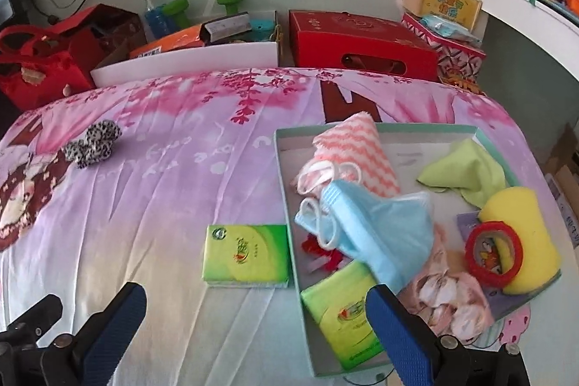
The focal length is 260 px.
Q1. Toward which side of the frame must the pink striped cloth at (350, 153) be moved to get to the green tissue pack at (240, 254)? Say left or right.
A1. Left

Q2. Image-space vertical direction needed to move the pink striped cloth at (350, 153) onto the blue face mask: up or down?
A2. Down

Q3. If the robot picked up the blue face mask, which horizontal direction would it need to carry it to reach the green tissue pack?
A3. Left

